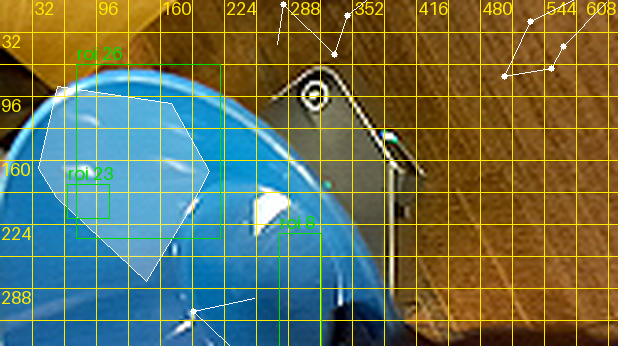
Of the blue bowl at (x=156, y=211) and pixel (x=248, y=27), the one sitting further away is pixel (x=248, y=27).
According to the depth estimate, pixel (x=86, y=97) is 5.2 in from the camera.
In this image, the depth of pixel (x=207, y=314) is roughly 7.6 in.
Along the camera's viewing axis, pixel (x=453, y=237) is 36.1 in out.
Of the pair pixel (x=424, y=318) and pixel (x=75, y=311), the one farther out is pixel (x=424, y=318).
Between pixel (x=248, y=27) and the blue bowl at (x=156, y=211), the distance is 37.1 in.
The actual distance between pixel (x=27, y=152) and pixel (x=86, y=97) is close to 1.7 in.
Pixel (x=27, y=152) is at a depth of 5.7 in.
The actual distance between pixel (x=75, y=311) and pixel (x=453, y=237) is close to 36.1 in.
